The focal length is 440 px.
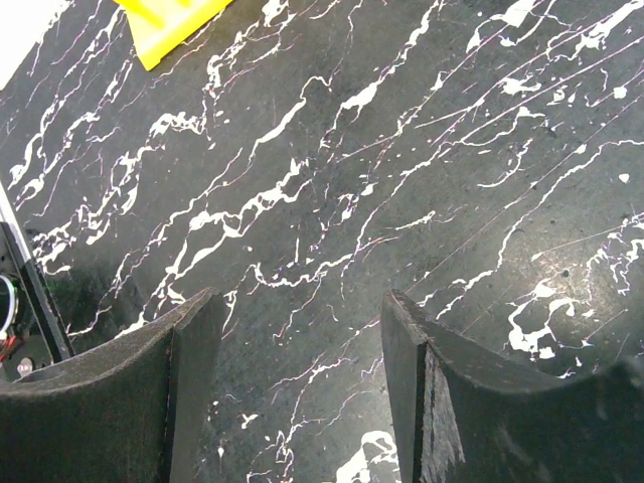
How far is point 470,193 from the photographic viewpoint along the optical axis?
0.268m

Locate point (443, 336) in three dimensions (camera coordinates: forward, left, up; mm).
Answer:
(98, -27, -21)

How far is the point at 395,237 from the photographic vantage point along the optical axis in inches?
11.20

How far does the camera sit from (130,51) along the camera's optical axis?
43.2cm

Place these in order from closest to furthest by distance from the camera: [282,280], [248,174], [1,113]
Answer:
1. [282,280]
2. [248,174]
3. [1,113]

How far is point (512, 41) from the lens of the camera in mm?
270

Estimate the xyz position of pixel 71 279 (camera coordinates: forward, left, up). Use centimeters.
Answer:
(42.2, 24.4, -3.7)

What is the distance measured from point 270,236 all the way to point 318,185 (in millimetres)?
53

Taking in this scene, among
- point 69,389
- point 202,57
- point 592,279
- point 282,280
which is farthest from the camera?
point 202,57

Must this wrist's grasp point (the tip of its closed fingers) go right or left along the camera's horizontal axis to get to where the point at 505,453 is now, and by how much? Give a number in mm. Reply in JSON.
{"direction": "right", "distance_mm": 32}

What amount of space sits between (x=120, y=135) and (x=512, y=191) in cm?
35.6

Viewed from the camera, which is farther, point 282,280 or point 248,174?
point 248,174

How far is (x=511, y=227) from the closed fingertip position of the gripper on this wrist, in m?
0.161

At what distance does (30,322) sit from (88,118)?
0.215 meters

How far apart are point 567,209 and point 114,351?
240mm

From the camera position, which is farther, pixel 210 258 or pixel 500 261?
pixel 210 258

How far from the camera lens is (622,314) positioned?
225 mm

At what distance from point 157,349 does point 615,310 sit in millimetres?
232

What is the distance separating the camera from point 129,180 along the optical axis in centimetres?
40.5

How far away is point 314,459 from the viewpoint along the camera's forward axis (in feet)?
0.940

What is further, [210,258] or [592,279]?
[210,258]

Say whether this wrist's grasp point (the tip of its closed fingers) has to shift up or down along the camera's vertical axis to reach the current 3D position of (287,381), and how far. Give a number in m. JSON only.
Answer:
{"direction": "down", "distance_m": 0.079}

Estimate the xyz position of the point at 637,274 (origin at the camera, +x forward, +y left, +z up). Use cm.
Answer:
(22.5, -16.4, -1.7)

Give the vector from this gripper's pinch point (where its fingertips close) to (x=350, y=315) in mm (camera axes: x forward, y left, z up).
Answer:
(142, -27, -30)

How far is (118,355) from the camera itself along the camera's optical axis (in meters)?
0.086

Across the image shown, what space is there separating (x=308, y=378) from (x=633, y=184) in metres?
0.225

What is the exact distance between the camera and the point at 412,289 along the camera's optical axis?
10.83 inches
